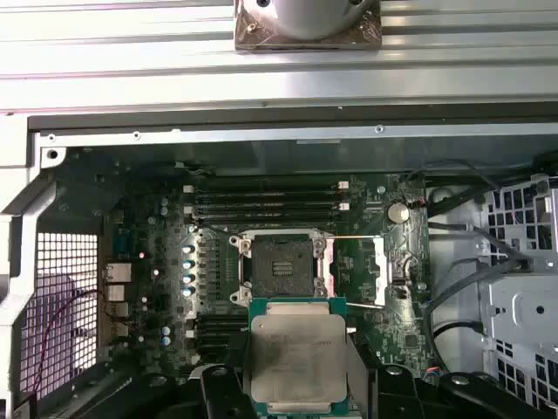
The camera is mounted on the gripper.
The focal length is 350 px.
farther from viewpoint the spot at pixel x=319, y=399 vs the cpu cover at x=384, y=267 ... The cpu cover at x=384, y=267
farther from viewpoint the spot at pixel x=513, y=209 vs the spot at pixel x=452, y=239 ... The spot at pixel x=452, y=239
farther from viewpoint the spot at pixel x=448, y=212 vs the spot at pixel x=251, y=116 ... The spot at pixel x=448, y=212
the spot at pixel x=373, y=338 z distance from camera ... 0.330 m
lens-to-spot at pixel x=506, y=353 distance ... 0.316 m
